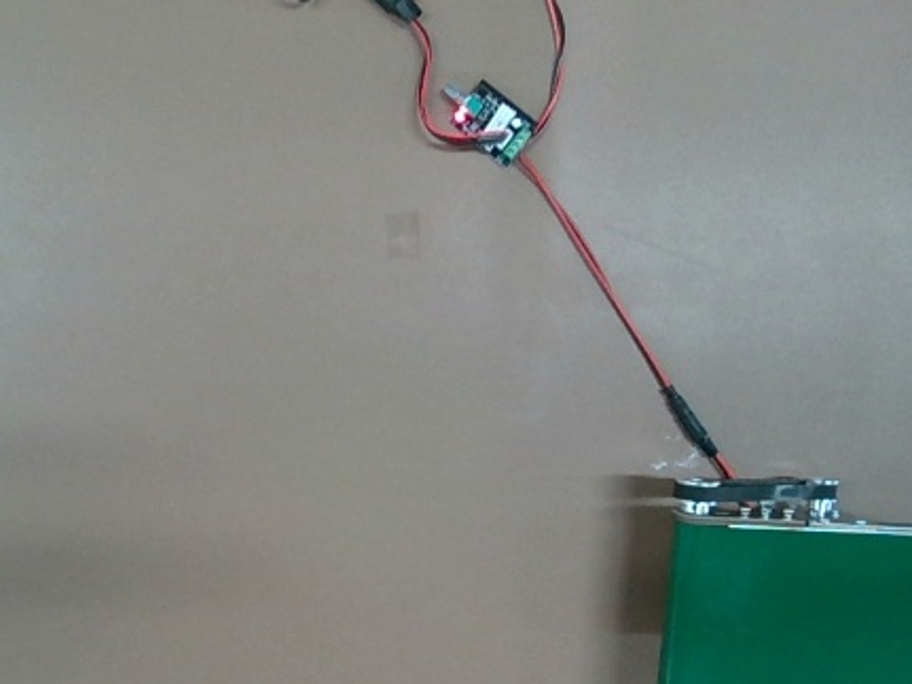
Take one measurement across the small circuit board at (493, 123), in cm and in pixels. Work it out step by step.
Real size ≈ 6.5 cm
Opposite edges: (447, 87), (523, 148)
Apparent size = √((523 − 447)² + (148 − 87)²) = 97 px
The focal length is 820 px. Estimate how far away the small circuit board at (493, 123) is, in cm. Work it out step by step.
Depth = focal length × real size / apparent size = 820 × 6.5 / 97 = 54.9 cm
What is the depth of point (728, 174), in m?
0.56
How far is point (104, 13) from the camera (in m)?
0.54
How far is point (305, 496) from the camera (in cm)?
58.5
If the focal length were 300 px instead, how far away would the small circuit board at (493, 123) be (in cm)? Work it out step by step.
Depth = focal length × real size / apparent size = 300 × 6.5 / 97 = 20.1 cm
